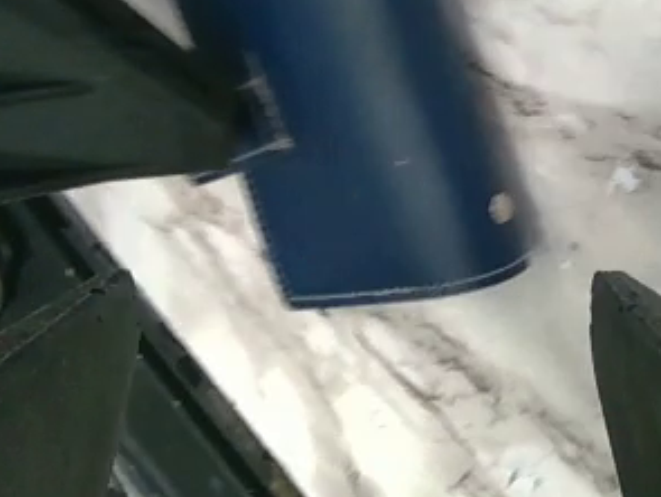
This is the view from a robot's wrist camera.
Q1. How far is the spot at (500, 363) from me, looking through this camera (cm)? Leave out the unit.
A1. 22.9

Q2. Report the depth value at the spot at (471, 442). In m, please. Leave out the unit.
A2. 0.247

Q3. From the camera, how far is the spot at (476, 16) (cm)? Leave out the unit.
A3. 19.4

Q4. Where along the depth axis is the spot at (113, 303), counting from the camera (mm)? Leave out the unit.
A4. 140

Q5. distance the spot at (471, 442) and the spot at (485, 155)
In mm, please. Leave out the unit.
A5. 90

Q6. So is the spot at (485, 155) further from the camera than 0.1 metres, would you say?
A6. Yes.

